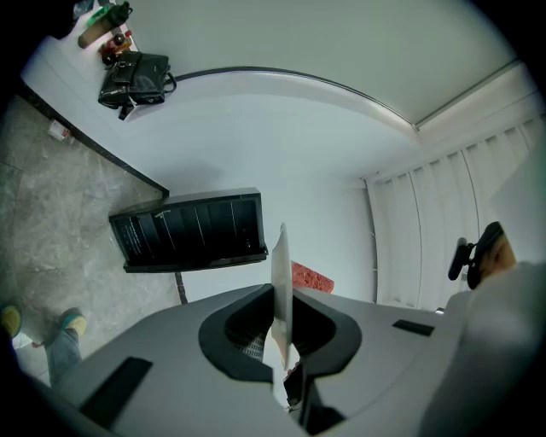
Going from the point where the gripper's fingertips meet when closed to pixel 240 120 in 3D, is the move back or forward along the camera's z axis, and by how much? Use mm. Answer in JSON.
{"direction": "forward", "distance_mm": 458}

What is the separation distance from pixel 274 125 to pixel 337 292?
6.303 feet

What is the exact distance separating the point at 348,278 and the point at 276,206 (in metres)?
1.376

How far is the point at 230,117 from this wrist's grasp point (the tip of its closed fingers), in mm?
738

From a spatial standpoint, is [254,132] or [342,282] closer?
[254,132]

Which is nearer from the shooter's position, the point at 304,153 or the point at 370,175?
the point at 304,153

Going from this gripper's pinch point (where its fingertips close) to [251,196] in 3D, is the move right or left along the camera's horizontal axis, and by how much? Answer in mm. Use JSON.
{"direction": "left", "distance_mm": 136}

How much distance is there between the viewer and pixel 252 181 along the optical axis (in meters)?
1.399

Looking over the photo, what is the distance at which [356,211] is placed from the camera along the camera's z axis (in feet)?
5.416

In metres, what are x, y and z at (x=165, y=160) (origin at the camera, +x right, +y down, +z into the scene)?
(-0.778, -0.412, 0.709)

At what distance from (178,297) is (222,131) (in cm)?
174.3

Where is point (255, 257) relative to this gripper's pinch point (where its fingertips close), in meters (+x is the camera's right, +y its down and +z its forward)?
(-0.126, 0.183, 0.636)

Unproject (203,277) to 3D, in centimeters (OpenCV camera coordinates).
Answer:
(-80.3, 67.2, 125.7)

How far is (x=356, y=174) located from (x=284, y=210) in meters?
1.095

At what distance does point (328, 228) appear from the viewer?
155.6 cm

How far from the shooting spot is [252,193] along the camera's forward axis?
0.672 m

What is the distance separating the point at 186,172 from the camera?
0.945 m

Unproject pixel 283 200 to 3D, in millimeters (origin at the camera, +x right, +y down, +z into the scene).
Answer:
(97, -207, 1484)

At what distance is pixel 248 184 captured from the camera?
57.87 inches

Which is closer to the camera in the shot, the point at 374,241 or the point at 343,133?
the point at 343,133

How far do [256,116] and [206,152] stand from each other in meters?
0.435

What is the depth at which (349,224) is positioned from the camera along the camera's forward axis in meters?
1.613

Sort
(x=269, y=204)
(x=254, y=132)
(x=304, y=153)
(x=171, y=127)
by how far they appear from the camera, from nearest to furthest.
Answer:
(x=171, y=127)
(x=254, y=132)
(x=304, y=153)
(x=269, y=204)

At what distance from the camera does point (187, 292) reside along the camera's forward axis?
119.5 centimetres

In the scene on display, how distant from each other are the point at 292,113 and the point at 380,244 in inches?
76.37

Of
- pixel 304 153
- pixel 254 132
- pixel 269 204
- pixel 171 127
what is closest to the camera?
pixel 171 127

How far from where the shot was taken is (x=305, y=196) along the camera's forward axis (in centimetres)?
153.2
